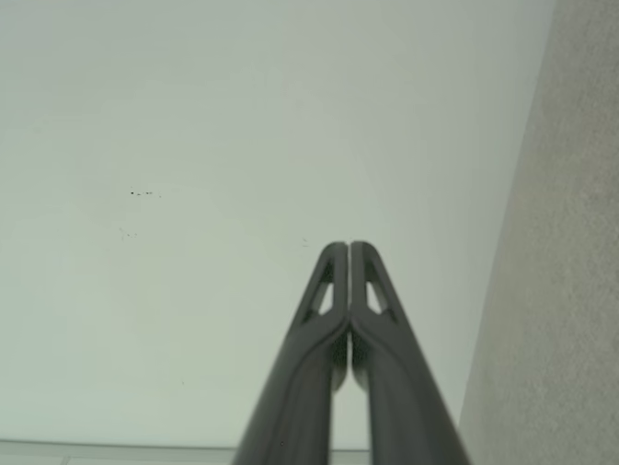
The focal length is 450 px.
Would point (x=521, y=301) be farther from the viewpoint than point (x=29, y=248)?
=> no
Report the depth difference of point (x=391, y=68) with respect to point (x=557, y=221). I need it in centimetres.
=> 27.8cm
How far is point (x=29, y=248) located from point (x=613, y=377) (centimetres)?
=> 78.3cm
Would you say point (x=127, y=314) is behind point (x=613, y=377), depth-wise, from the camera's view?
=> yes
